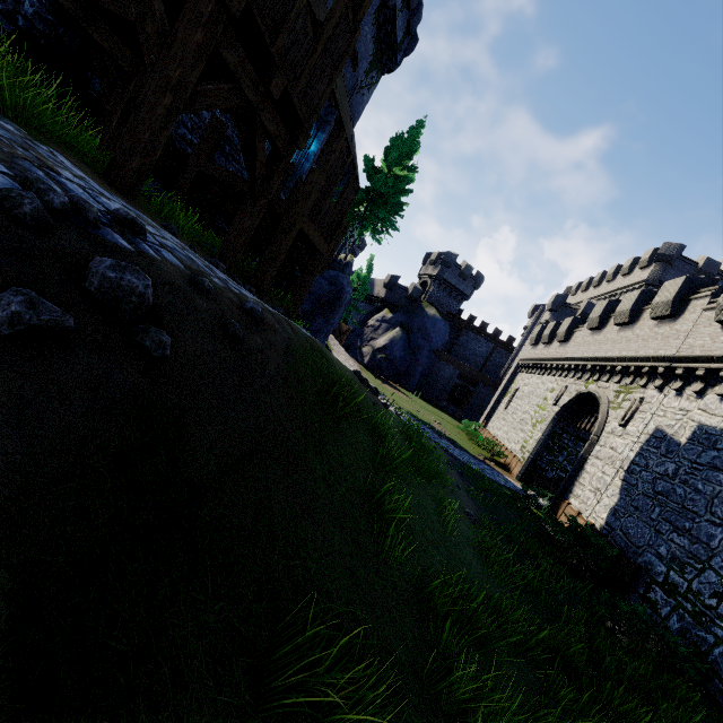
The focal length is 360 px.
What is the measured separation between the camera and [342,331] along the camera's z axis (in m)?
38.7

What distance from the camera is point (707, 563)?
9.61 meters

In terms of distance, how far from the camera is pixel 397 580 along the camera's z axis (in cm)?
363

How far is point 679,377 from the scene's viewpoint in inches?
548

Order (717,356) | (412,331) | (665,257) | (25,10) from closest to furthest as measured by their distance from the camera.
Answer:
(25,10) < (717,356) < (665,257) < (412,331)

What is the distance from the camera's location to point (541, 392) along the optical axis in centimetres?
2625

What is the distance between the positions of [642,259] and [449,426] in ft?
83.8

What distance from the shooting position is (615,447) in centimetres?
1548

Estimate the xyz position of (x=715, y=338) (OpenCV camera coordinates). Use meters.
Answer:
(12.58, -0.82, 12.84)

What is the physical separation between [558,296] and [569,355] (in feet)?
62.5

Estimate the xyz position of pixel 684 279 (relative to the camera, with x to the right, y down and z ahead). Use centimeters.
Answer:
(1384, -351, 1551)

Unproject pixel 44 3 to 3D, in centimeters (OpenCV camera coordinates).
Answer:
(-684, -772, 780)

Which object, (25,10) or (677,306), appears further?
(677,306)

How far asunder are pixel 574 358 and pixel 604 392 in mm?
4826

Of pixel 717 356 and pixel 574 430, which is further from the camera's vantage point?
pixel 574 430

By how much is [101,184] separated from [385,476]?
4.78 m

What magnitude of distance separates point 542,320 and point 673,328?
2770 centimetres

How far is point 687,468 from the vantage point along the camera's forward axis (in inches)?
461

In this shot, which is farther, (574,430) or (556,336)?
(556,336)

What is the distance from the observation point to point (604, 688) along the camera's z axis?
19.7ft

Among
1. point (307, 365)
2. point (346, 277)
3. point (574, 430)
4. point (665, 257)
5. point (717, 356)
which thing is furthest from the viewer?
point (665, 257)

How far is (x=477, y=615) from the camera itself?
4465 millimetres

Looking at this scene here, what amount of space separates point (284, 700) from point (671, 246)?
42.8 metres
